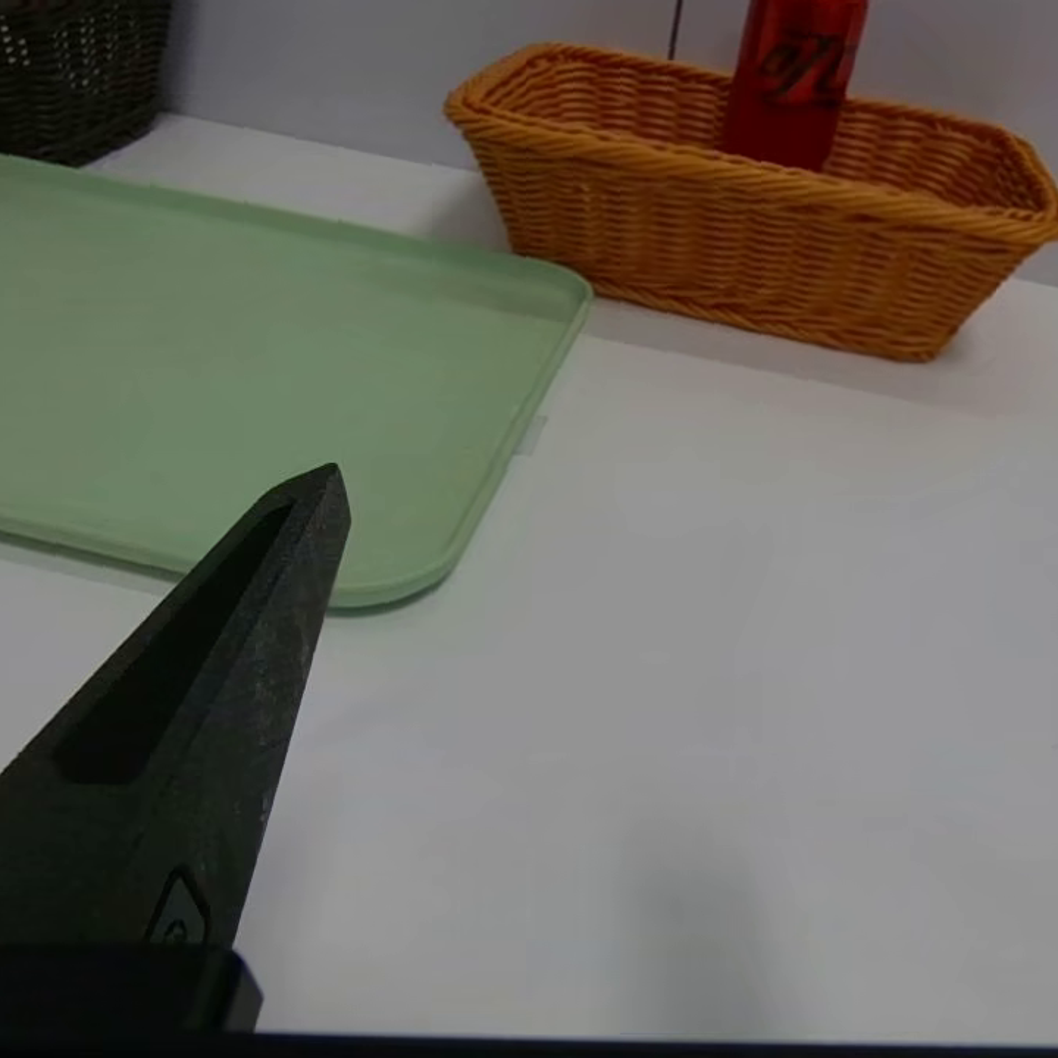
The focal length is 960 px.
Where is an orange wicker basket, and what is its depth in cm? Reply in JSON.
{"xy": [851, 254], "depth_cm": 43.6}
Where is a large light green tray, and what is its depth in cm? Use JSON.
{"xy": [36, 350], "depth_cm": 37.5}
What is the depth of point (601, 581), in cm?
31.4
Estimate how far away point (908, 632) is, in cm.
31.5
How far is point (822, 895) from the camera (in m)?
0.233
